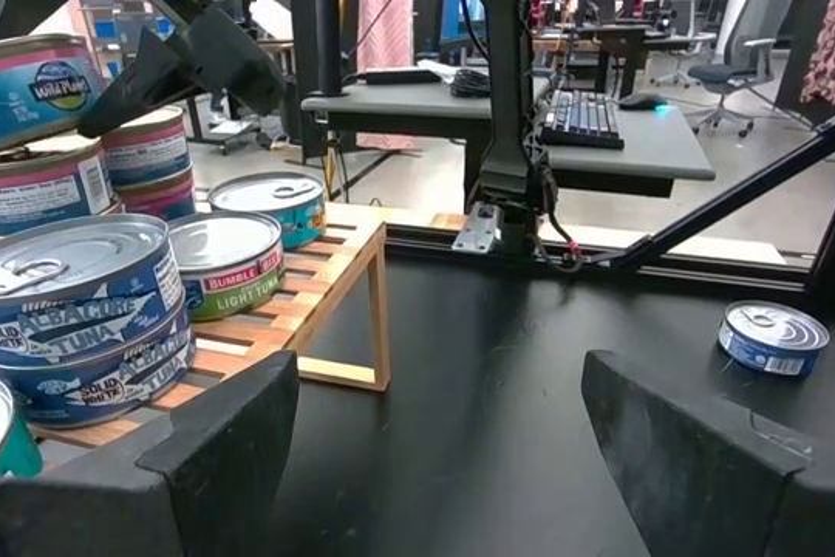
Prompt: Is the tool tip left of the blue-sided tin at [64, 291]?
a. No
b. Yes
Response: a. No

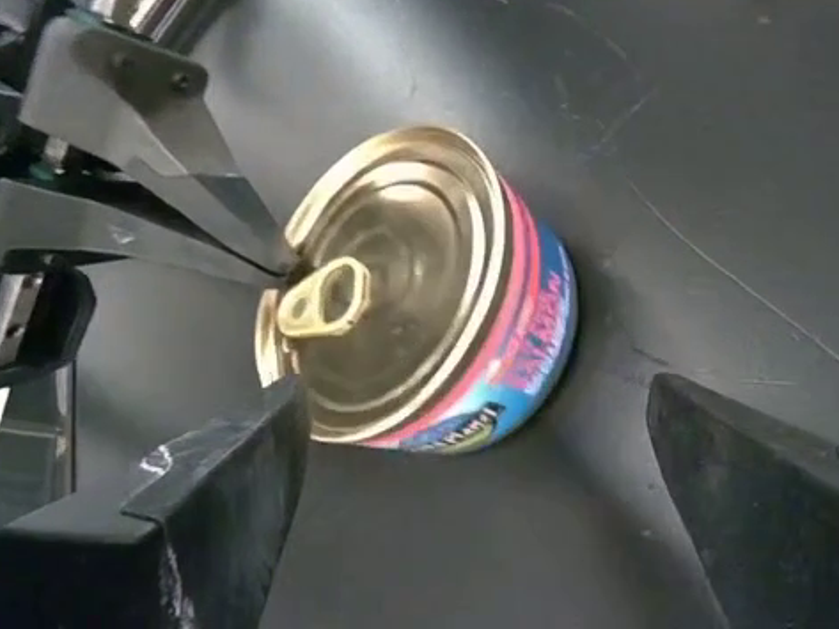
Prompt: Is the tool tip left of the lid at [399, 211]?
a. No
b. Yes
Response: a. No

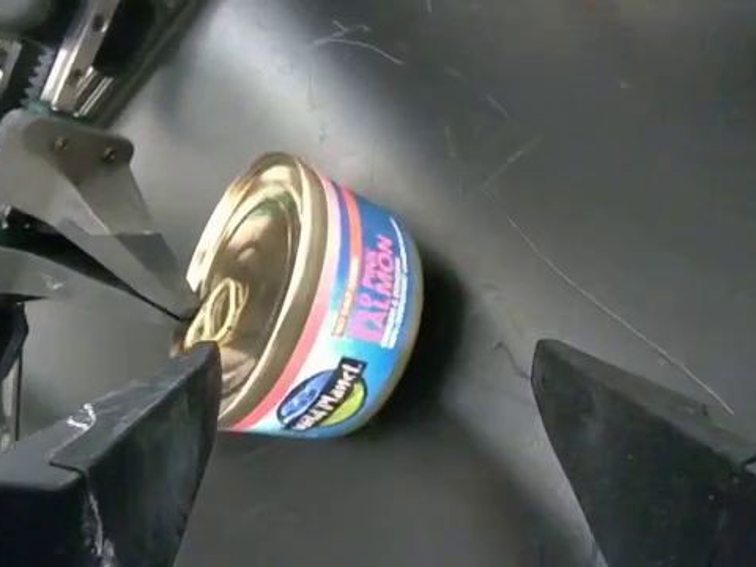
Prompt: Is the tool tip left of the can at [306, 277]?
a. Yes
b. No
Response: b. No

